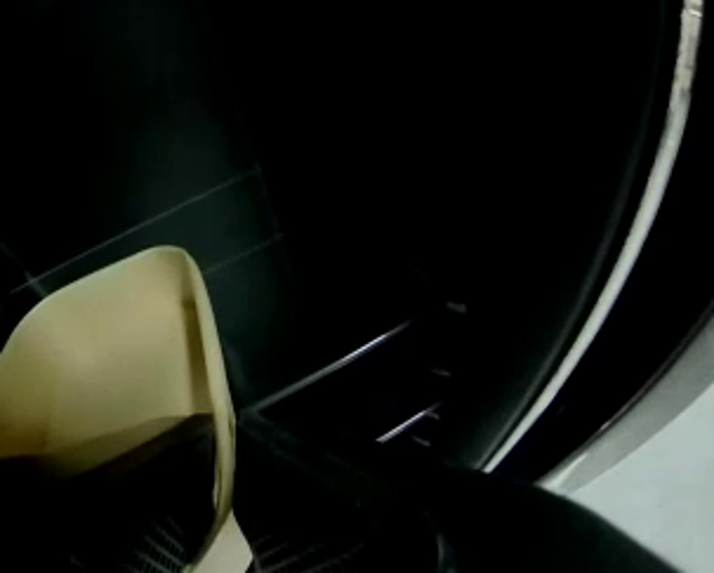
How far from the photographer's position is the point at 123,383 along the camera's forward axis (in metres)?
0.15

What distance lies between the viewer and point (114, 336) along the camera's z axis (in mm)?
161

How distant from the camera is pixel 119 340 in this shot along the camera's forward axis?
16.2 centimetres

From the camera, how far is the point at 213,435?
3.93 inches

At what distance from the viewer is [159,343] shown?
16.3 cm

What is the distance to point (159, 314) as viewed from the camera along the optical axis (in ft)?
0.55

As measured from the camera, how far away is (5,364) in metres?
0.12

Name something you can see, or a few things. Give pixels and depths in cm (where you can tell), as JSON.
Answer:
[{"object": "yellow container", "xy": [100, 378], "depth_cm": 15.2}, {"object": "wire shelf", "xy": [364, 357]}]

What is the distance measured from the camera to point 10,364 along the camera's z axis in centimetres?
11.9
